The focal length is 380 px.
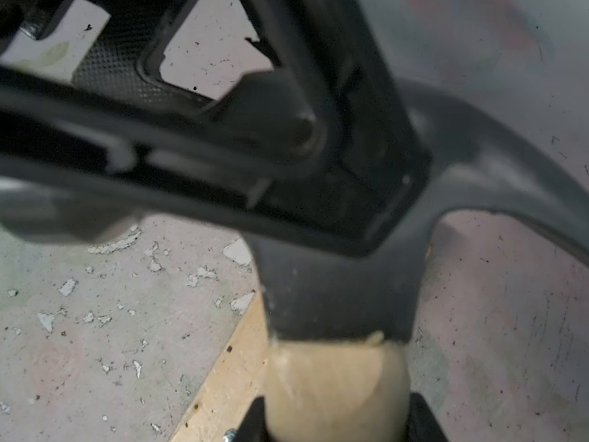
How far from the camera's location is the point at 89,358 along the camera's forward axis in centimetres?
28.2

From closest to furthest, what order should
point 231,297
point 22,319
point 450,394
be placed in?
point 450,394 < point 231,297 < point 22,319

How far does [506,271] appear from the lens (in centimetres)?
25.0

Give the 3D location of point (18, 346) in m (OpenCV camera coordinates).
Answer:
(-0.191, 0.081, 0.293)

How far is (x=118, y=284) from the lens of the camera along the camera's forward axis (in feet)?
0.95

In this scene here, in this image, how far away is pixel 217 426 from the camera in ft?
0.73

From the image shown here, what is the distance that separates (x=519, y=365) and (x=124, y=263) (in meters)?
0.28

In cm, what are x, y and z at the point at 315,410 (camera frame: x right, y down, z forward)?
(0.5, 3.4, 7.7)

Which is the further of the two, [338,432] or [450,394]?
[450,394]

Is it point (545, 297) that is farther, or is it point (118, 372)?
point (118, 372)

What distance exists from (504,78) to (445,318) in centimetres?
18.0

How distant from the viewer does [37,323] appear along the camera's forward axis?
0.29m

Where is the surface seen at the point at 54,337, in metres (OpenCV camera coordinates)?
(-0.167, 0.075, 0.290)

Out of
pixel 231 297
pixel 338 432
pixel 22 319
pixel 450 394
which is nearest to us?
pixel 338 432

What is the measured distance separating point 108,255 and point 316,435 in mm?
261

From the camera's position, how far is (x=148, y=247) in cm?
29.4

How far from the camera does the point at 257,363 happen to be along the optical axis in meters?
0.23

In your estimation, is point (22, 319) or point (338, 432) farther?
point (22, 319)

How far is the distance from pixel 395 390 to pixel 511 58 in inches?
11.79

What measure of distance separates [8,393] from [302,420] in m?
0.29

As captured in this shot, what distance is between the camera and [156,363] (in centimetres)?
27.4

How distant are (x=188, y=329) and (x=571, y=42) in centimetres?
35.7

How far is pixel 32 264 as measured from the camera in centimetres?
30.6
